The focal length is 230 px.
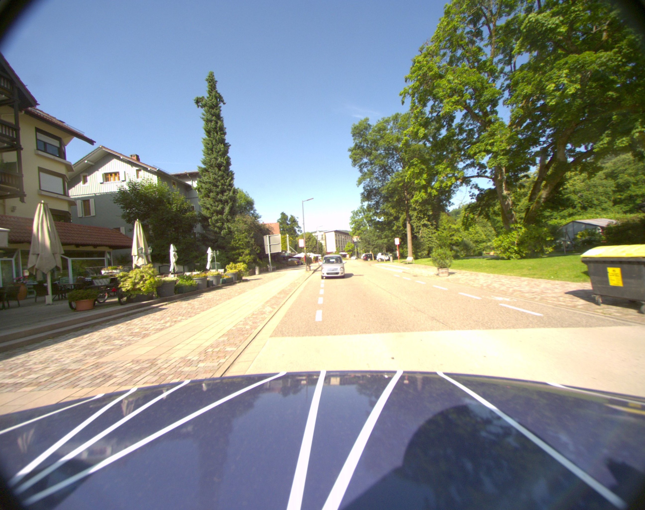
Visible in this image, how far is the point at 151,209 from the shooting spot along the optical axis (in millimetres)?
20358

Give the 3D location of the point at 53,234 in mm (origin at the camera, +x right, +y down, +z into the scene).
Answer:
(-10983, -926, 9203)

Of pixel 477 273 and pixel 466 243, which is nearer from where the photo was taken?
pixel 477 273

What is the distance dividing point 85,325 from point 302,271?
18253 mm

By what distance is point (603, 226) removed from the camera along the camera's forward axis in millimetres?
23968

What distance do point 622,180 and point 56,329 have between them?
309 feet

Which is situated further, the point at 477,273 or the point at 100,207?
the point at 100,207

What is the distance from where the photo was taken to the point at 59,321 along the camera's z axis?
6.44m

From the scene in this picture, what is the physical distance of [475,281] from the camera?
36.9 feet

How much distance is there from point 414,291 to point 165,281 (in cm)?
1086

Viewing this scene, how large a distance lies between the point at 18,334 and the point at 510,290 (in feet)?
48.7

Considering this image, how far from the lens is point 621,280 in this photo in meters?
5.09

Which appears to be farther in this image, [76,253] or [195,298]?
[76,253]

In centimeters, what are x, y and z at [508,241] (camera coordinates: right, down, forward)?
(1288, -112, 1583)

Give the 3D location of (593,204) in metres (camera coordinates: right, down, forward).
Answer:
(64.40, -12.64, 54.14)

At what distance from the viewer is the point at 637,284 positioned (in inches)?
191

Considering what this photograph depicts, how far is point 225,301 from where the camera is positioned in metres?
9.32

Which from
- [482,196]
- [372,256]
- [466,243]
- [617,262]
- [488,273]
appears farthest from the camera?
[372,256]

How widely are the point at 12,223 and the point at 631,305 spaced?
24.4m

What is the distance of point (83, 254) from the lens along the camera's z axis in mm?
17312

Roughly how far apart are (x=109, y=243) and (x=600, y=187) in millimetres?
86890

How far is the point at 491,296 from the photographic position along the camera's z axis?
323 inches

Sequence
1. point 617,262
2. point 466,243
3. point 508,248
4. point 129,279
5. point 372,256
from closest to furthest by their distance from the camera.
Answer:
point 617,262
point 129,279
point 508,248
point 466,243
point 372,256
